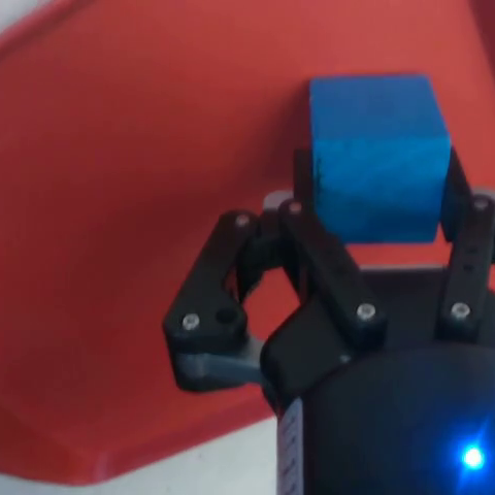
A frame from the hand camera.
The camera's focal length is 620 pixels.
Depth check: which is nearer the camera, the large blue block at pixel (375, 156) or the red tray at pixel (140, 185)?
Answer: The large blue block.
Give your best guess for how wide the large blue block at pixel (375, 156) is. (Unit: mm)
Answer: ~45 mm.
